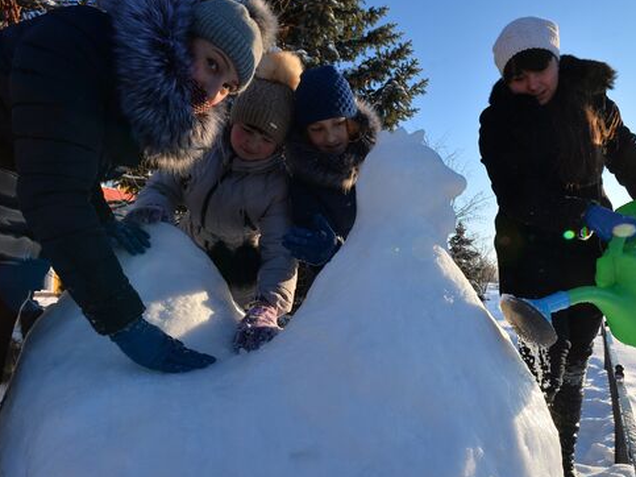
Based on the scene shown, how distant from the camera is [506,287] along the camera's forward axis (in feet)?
8.93

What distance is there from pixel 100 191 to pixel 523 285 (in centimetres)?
190

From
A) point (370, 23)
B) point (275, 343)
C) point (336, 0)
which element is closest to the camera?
point (275, 343)

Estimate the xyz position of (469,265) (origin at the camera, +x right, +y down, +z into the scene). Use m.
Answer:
(4.80, 0.86, 17.77)

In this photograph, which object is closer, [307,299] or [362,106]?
[307,299]

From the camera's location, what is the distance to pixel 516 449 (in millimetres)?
1067

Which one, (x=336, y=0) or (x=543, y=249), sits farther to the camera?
(x=336, y=0)

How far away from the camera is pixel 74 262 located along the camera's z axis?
129 centimetres

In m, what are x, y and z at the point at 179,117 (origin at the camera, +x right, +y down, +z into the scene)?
(-0.38, -0.33, 1.55)

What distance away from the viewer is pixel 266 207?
7.75ft

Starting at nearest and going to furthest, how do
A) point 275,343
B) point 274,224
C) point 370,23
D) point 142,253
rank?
point 275,343 → point 142,253 → point 274,224 → point 370,23

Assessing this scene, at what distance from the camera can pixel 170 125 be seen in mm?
1541

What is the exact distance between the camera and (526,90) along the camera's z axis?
2469 millimetres

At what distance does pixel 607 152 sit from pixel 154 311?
228 cm

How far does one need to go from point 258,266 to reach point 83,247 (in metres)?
1.29

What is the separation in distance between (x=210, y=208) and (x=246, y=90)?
1.75 ft

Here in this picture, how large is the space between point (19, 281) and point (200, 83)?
0.76 meters

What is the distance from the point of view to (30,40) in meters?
1.35

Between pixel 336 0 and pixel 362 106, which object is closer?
pixel 362 106

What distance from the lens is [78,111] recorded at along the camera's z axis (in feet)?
4.33

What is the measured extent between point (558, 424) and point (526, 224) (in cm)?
101

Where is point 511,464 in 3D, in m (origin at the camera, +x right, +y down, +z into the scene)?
(0.36, 0.42, 1.04)

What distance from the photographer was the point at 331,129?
237 cm
